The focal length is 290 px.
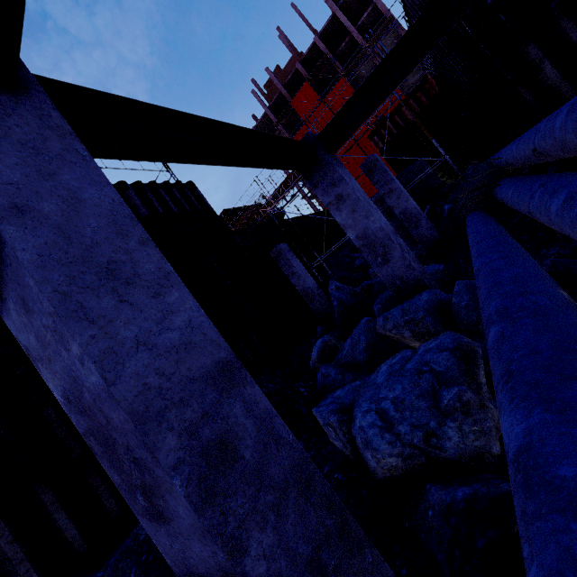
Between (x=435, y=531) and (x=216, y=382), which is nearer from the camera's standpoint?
(x=216, y=382)

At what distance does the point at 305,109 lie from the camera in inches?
1736

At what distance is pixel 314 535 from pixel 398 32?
2162 inches

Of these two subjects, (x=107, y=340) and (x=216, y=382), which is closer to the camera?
(x=107, y=340)

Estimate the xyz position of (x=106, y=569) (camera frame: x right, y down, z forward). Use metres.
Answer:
(-2.24, 3.47, 3.56)

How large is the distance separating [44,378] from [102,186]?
1.08 m

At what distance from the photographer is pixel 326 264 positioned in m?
21.3

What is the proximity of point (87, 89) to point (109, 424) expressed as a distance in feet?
7.94

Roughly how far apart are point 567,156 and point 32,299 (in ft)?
19.0

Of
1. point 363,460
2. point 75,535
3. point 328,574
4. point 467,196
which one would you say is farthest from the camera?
point 467,196

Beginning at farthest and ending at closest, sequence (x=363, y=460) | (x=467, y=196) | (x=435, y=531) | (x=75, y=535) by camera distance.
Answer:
1. (x=467, y=196)
2. (x=75, y=535)
3. (x=363, y=460)
4. (x=435, y=531)

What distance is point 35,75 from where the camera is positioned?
6.31 feet

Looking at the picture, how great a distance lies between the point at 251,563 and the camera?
1.15 m

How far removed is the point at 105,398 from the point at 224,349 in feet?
1.91

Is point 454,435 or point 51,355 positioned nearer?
point 51,355

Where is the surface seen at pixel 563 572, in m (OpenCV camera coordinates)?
(0.78, 0.80, 0.82)

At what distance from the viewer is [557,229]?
10.5ft

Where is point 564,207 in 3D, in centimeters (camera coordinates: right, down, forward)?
(263, -77, 275)

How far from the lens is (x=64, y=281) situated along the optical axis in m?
1.25

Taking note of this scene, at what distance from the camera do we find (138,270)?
1.51m

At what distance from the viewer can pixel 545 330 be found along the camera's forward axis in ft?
5.81

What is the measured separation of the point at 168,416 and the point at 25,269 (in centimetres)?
84

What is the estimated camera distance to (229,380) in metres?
1.52
